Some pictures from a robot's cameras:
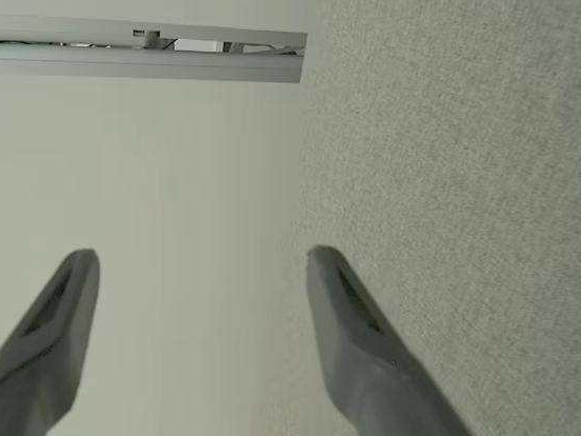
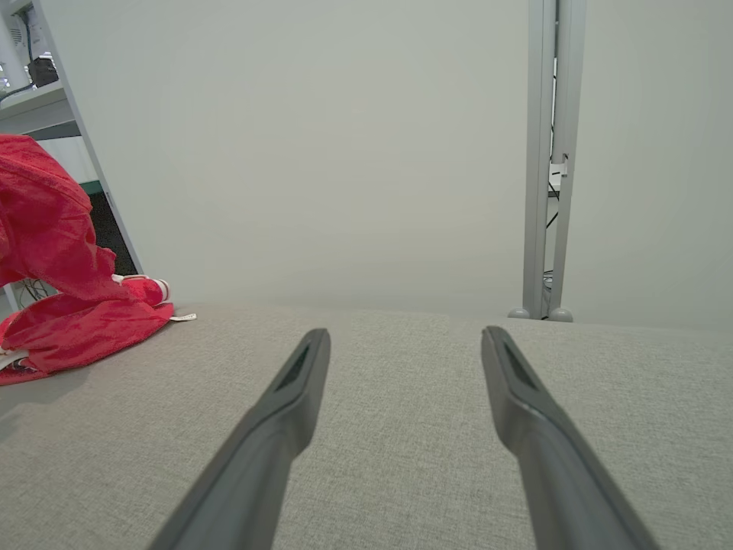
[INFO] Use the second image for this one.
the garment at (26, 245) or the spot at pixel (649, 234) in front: the garment at (26, 245)
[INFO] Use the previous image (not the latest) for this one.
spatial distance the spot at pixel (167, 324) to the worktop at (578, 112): 79.2cm
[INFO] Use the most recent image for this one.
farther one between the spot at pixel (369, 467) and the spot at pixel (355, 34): the spot at pixel (355, 34)
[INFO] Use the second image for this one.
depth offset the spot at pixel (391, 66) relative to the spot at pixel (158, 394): 27.6cm
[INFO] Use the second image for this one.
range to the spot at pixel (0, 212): 34.9cm
